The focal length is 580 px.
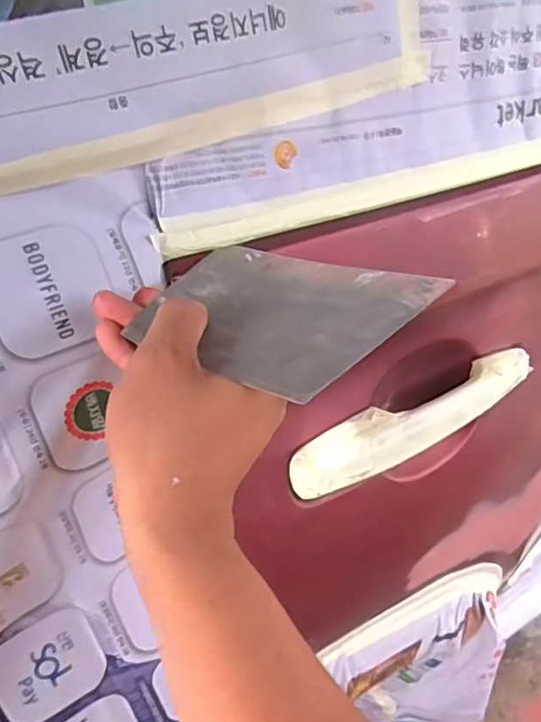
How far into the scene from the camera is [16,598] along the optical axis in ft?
1.068

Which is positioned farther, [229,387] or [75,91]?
[75,91]

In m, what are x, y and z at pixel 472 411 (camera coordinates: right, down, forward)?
(0.165, 0.042, 0.474)

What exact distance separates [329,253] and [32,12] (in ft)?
0.689

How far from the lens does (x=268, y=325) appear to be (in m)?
0.272

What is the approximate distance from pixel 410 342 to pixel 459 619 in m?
0.341

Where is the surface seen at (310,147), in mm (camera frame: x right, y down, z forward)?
(25, -133, 358)

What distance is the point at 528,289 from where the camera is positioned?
1.634ft

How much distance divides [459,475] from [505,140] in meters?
0.283

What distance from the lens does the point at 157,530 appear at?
0.218m

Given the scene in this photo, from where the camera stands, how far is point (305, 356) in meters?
0.245

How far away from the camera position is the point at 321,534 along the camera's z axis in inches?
17.53

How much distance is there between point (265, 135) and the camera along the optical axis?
343 mm

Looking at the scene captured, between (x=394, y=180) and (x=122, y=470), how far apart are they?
0.280m

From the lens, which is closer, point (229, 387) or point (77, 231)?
point (229, 387)

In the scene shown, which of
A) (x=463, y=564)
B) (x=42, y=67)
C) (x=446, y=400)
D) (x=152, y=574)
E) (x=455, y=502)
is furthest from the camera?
(x=463, y=564)

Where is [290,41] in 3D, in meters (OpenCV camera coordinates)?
(0.011, -0.181, 0.327)

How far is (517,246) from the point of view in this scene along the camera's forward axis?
468 mm

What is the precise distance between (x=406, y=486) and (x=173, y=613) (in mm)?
308

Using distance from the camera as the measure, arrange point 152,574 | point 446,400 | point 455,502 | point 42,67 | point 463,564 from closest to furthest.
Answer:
point 152,574
point 42,67
point 446,400
point 455,502
point 463,564

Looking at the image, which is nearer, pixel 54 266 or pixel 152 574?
pixel 152 574

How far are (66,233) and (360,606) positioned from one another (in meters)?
0.375

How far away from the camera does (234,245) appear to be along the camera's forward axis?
0.347m
